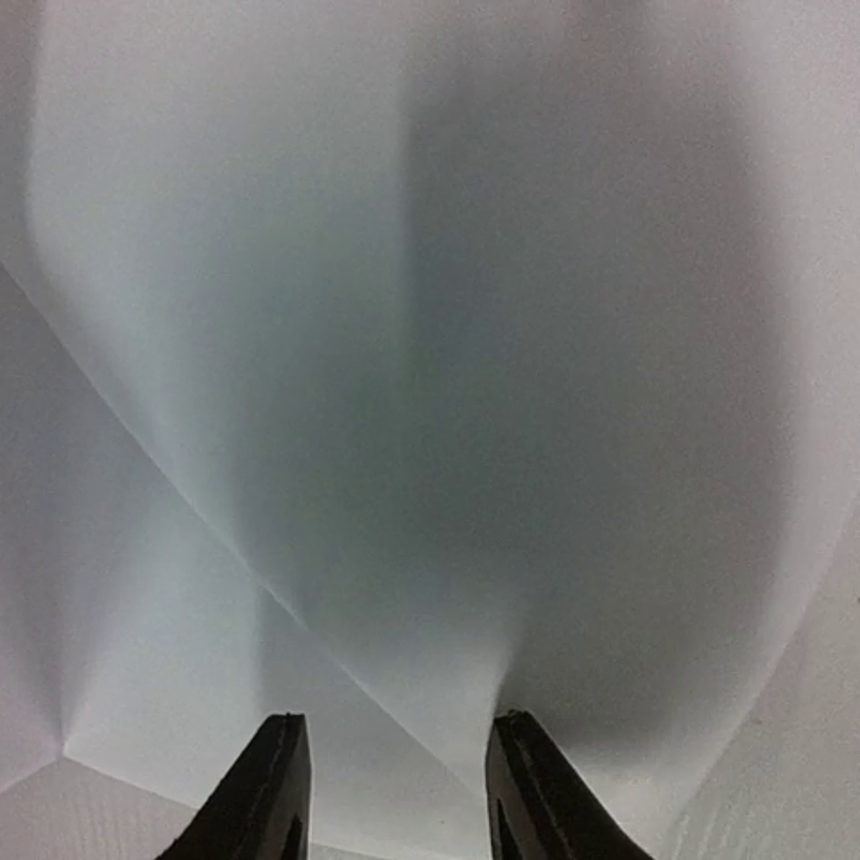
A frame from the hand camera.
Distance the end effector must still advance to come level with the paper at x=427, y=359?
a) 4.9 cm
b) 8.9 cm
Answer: a)
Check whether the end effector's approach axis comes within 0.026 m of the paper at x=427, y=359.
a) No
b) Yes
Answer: a)
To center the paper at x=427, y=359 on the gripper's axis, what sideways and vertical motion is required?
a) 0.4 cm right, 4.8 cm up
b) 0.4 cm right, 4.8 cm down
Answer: a)
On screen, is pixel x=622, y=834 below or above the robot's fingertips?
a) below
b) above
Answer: a)
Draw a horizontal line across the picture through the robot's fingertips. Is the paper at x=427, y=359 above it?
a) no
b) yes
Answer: b)
